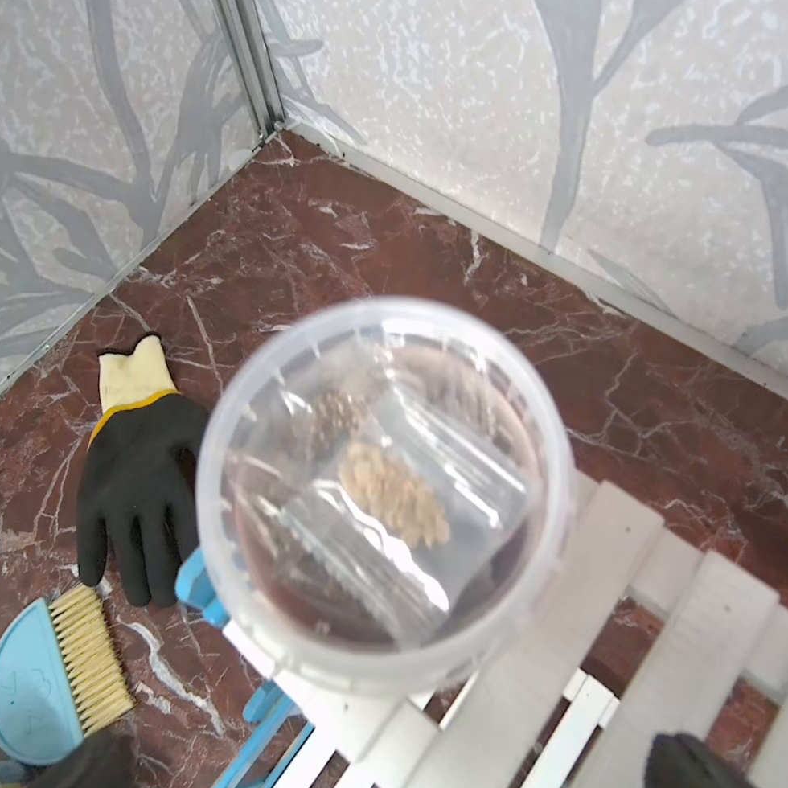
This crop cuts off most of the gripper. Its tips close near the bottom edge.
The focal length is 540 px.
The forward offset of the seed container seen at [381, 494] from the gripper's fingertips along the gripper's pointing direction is 2.1 centimeters.
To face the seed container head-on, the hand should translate 0.2 centimeters to the left and 3.7 centimeters up.
